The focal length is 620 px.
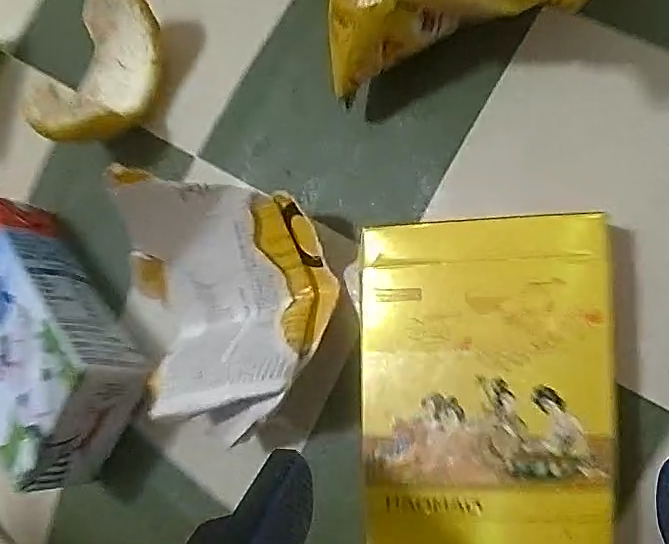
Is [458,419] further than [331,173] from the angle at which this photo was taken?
No

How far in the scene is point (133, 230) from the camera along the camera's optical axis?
0.494ft

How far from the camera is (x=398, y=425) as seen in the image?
13.2 centimetres

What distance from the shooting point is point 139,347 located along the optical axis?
0.183 m

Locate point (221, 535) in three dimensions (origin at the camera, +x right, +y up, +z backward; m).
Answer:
(-0.018, -0.038, -0.085)

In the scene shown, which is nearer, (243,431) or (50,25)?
(243,431)

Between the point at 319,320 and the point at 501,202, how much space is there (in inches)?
2.07

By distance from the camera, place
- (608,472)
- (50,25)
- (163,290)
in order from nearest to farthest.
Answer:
(608,472)
(163,290)
(50,25)

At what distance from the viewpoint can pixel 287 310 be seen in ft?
0.509

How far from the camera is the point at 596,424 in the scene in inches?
4.51

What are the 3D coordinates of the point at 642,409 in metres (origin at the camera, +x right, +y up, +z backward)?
(0.068, -0.031, -0.123)

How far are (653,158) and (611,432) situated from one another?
6.6cm

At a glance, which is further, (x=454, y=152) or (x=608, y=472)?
(x=454, y=152)

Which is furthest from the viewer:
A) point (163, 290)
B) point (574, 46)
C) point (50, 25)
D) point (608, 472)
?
point (50, 25)

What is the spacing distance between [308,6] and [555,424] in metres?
0.141

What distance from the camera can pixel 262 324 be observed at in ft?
0.507

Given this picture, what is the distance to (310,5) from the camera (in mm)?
181

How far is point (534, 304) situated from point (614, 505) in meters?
0.046

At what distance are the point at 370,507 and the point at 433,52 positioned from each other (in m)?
0.118

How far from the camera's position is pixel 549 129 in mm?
143

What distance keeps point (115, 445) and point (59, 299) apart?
0.157 feet

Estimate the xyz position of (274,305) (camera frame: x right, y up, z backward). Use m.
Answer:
(-0.016, -0.008, -0.158)

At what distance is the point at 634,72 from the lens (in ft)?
0.448
